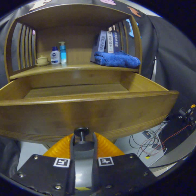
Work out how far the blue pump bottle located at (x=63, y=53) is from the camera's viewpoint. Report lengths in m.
It's 0.468 m away.
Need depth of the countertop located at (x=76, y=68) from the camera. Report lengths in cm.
Roughly 27.7 cm.
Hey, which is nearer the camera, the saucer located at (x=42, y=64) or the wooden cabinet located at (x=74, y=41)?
Pretty sure it's the saucer.
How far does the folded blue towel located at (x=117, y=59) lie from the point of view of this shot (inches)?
It's 11.9 in away.
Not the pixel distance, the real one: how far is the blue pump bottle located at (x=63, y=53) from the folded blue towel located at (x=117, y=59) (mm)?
It comes to 366 mm.
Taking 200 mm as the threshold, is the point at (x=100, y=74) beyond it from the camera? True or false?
True.
